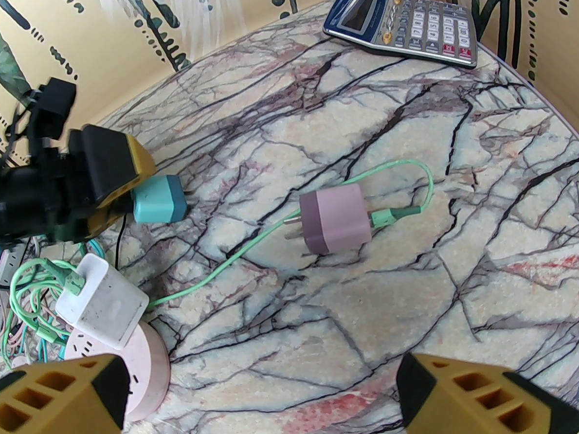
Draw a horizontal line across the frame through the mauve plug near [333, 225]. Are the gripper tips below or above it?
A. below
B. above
A. below
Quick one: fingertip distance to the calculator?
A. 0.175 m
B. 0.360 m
B. 0.360 m
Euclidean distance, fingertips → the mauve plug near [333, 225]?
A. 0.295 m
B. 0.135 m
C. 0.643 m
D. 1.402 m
B. 0.135 m
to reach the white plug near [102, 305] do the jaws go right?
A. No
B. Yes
A. No
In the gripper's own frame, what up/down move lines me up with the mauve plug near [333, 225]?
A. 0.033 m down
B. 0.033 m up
A. 0.033 m down
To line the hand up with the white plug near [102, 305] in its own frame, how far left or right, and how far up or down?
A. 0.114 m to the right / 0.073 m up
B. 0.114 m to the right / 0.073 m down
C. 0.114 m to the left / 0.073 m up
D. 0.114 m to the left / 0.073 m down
D. 0.114 m to the left / 0.073 m down
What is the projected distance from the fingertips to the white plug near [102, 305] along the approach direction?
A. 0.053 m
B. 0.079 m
B. 0.079 m
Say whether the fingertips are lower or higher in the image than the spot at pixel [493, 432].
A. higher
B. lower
A. higher
